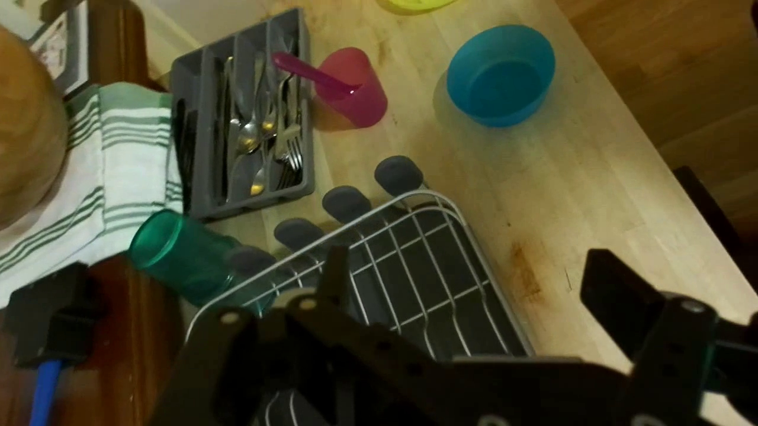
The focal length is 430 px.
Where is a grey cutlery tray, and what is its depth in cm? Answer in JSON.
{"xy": [254, 203], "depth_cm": 58.0}
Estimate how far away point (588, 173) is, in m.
0.46
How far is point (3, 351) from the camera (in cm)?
49.0
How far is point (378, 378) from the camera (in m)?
0.08
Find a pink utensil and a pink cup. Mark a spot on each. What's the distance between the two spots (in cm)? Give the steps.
Pink utensil: pixel (305, 70), depth ≈ 52.8 cm
Pink cup: pixel (364, 112), depth ≈ 56.0 cm
Offset in the image plane ≈ 8.3 cm
Depth offset = 56.0 − 52.8 = 3.2 cm
Distance = √(offset in the image plane² + depth offset²) = √(8.3² + 3.2²) = 8.9 cm
